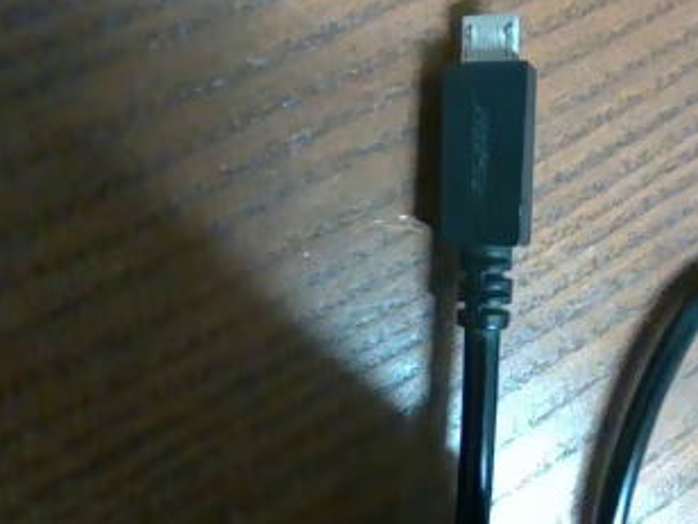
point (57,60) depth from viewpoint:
3.1 in
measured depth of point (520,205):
3.3 in
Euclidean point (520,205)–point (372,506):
1.7 in
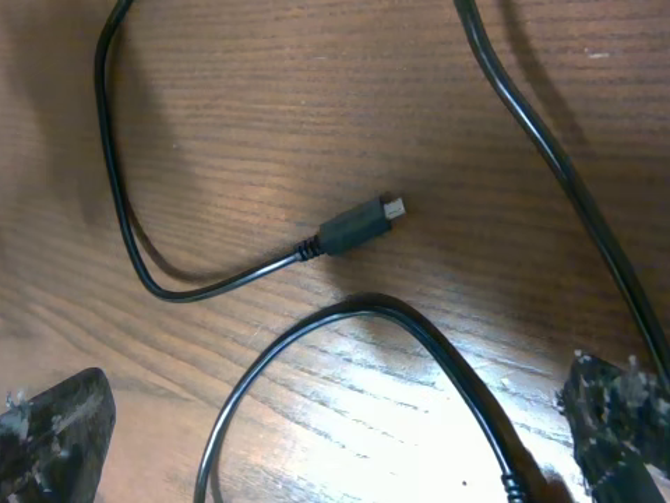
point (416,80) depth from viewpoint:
5.3 in
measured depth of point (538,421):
4.7 in
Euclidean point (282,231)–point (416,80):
2.5 in
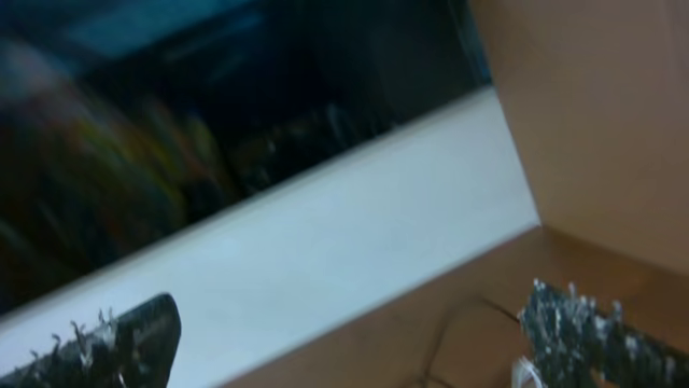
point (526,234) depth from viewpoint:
35.1 in
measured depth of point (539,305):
3.4 in
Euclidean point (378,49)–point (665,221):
26.2 in
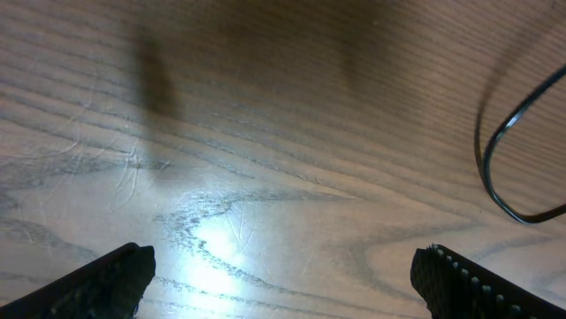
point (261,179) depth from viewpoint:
6.4 in
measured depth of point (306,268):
7.4 in
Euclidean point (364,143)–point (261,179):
2.5 in
